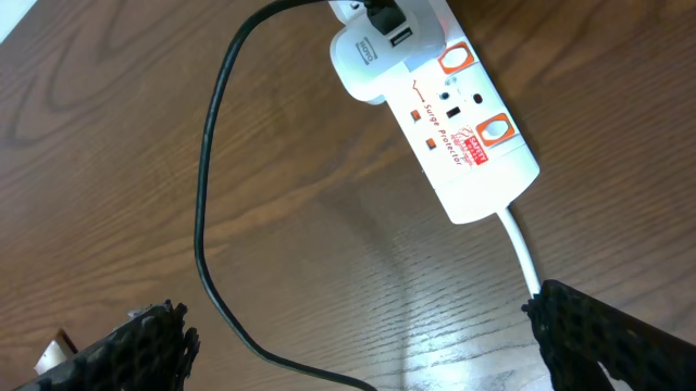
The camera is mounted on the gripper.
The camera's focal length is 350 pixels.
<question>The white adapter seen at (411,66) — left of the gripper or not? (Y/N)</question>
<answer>N</answer>
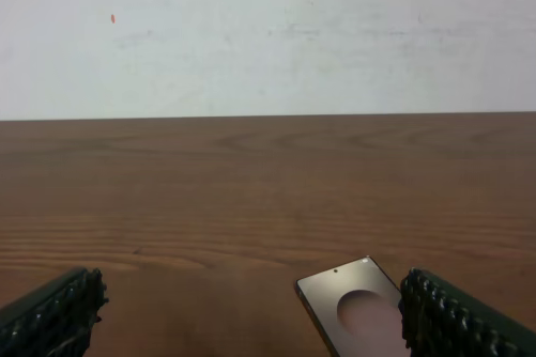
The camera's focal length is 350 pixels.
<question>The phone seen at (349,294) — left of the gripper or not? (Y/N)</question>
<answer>N</answer>
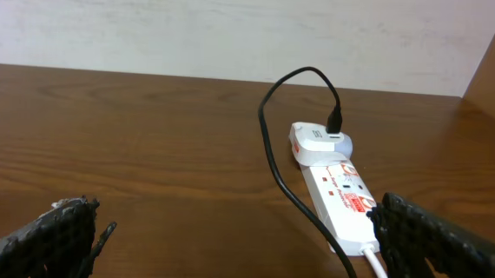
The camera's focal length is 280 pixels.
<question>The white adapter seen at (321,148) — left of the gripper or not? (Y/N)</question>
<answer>N</answer>
